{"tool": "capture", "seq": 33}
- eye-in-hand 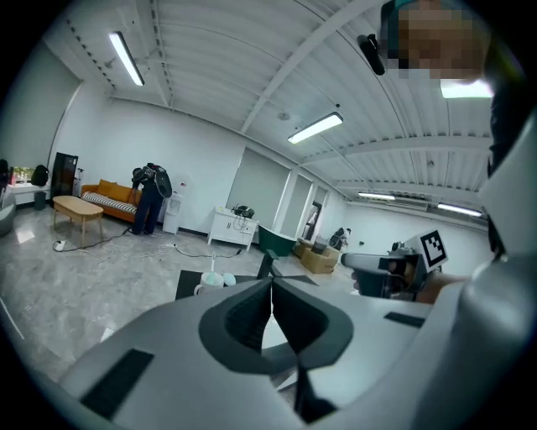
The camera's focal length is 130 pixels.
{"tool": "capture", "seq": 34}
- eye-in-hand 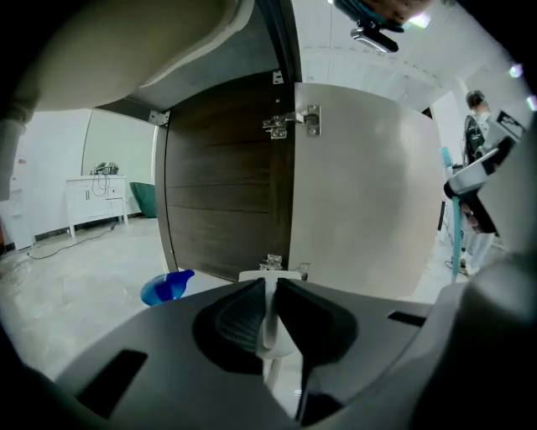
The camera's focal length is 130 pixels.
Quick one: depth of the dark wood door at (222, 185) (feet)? 0.9ft
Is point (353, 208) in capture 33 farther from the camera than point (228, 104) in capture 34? yes
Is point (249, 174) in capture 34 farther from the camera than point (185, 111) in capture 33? no
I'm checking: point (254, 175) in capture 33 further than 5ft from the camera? yes
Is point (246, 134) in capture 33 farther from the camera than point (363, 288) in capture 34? yes
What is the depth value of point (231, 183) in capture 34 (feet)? 0.9ft
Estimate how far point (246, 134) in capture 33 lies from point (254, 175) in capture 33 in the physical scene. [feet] 3.5ft
